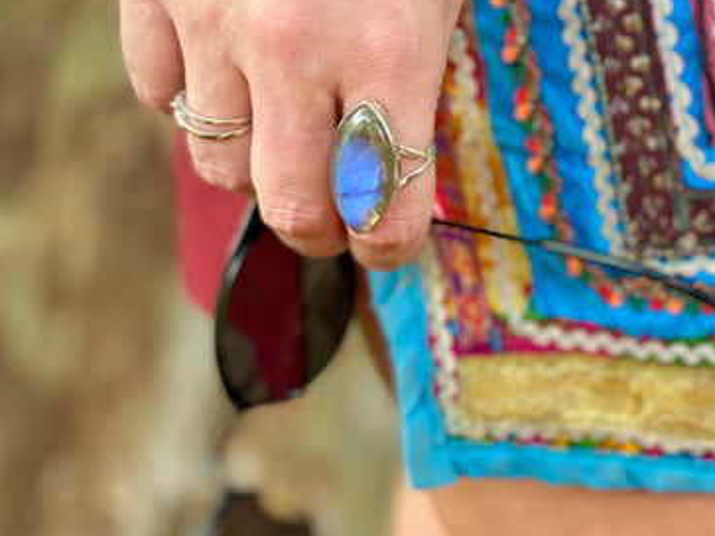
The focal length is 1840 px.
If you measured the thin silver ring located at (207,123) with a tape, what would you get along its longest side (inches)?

My estimate is 0.7 inches.

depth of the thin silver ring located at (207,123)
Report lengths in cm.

About 41.6 centimetres from the camera.

